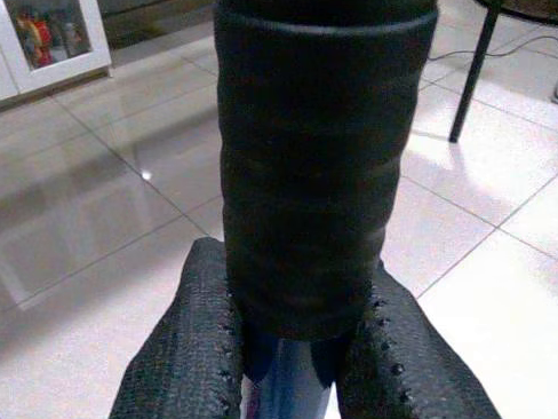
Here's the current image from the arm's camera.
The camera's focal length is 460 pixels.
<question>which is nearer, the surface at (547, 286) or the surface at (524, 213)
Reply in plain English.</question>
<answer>From the camera's viewpoint, the closer of the surface at (547, 286) and the surface at (524, 213) is the surface at (547, 286).</answer>
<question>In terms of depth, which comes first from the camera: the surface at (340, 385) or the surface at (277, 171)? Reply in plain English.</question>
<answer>Of the surface at (340, 385) and the surface at (277, 171), the shallower in depth is the surface at (277, 171).</answer>
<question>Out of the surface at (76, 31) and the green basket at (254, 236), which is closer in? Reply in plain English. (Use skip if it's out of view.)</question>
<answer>skip</answer>
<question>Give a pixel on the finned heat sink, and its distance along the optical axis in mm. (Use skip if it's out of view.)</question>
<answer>skip</answer>
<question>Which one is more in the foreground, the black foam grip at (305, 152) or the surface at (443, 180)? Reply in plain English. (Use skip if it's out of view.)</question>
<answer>In the depth comparison of the black foam grip at (305, 152) and the surface at (443, 180), the closer one is the black foam grip at (305, 152).</answer>
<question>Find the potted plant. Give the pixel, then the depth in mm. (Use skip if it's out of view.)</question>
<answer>skip</answer>
